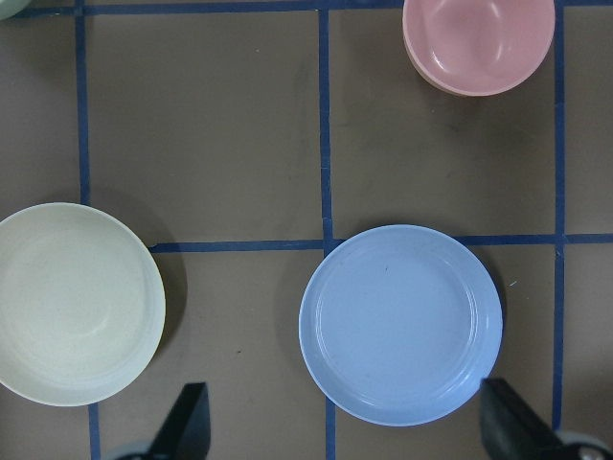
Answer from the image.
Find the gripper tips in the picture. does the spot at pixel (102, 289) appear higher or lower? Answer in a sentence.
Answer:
The spot at pixel (102, 289) is higher in the picture.
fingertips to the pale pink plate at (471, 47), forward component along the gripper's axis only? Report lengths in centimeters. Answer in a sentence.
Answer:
Projected onto the approach axis, the distance from the fingertips to the pale pink plate at (471, 47) comes to 30.5 cm.
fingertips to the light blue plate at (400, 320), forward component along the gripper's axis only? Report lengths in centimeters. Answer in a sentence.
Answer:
Projected onto the approach axis, the distance from the fingertips to the light blue plate at (400, 320) comes to 29.2 cm.
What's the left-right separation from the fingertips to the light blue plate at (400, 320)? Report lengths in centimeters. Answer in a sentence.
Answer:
The lateral move that lines the hand up with the light blue plate at (400, 320) is 8.2 cm right.
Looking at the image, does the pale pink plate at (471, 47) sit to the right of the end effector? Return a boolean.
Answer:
True
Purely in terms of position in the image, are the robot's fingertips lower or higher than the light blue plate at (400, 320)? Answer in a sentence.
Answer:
In the image, the robot's fingertips appear lower than the light blue plate at (400, 320).
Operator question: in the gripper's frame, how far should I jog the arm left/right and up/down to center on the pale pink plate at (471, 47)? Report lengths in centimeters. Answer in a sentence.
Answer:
To line the gripper up with the pale pink plate at (471, 47) in its own frame, it should move 14.8 cm right and 20.6 cm up.
